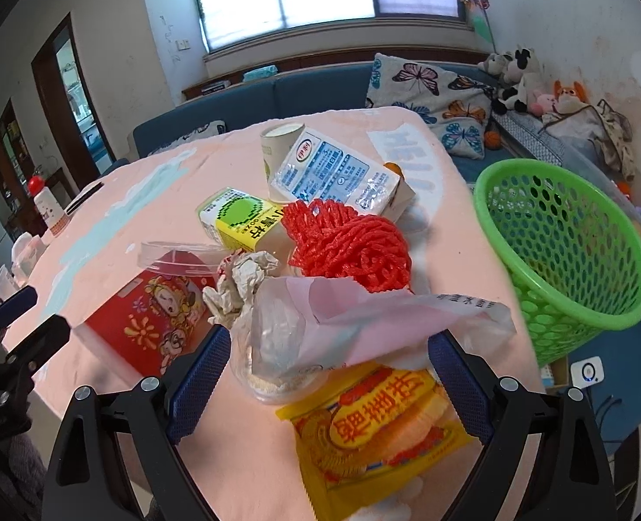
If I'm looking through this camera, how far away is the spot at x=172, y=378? Close to 72mm.
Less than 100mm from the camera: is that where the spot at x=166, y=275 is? No
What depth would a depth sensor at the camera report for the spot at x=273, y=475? Approximately 123mm.
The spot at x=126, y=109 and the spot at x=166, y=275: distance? My estimate is 2008mm.
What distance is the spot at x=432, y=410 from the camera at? It's 108mm away.
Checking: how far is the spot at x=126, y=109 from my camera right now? It's 1304mm away.
